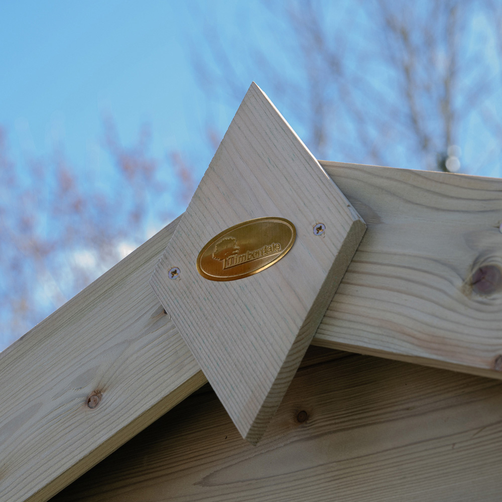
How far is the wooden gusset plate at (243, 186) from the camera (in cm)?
63.6
